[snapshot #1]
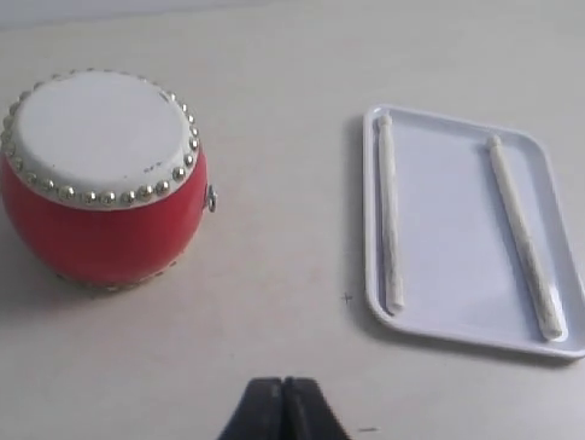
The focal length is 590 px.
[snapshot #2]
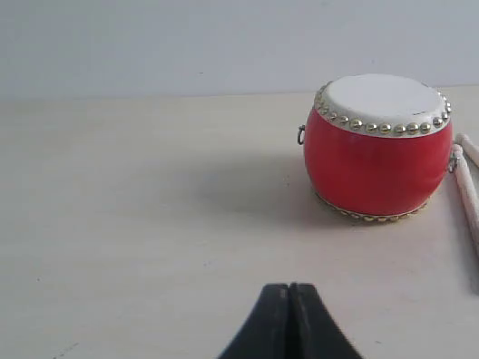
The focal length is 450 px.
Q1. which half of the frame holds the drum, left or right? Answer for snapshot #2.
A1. right

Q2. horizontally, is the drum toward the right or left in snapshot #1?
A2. left

